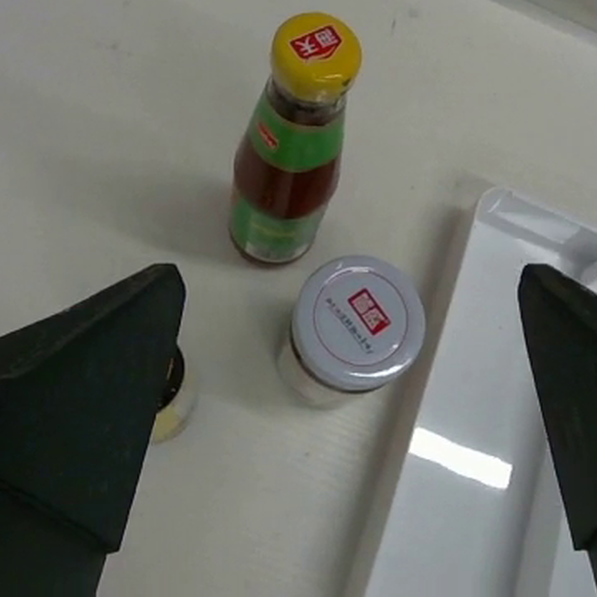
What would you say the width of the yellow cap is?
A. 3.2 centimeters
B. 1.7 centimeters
A. 3.2 centimeters
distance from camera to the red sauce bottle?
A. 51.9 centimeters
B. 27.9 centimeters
B. 27.9 centimeters
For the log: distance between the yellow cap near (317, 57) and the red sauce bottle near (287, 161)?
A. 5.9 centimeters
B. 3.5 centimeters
A. 5.9 centimeters
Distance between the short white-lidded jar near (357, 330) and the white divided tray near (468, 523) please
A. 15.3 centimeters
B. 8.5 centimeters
A. 15.3 centimeters
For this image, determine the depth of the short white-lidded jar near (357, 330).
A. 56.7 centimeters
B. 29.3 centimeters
B. 29.3 centimeters
